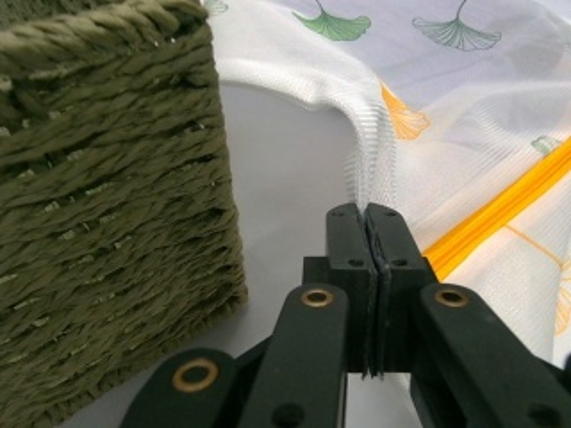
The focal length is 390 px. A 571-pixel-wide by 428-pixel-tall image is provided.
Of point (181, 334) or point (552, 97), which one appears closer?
point (181, 334)

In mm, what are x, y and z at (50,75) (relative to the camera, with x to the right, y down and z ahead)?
(-37, -22, 64)

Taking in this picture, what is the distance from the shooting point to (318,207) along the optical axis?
7.55 inches

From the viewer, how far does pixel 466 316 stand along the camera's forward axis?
0.063 metres

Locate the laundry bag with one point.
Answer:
(495, 98)

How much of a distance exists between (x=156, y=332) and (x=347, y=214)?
7.6 centimetres

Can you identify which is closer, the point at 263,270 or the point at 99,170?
the point at 99,170

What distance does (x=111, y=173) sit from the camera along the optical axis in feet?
0.273

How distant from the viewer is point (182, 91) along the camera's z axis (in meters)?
0.079

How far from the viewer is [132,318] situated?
0.120m

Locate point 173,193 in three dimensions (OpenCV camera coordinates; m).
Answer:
(-0.026, -0.005, 0.096)

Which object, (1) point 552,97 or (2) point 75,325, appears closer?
(2) point 75,325

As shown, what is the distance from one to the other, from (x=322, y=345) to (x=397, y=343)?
0.089 ft

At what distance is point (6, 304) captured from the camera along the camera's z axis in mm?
90

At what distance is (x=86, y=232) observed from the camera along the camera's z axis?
90 mm

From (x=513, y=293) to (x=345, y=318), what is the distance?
0.127 metres

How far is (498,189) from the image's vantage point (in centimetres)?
19.0
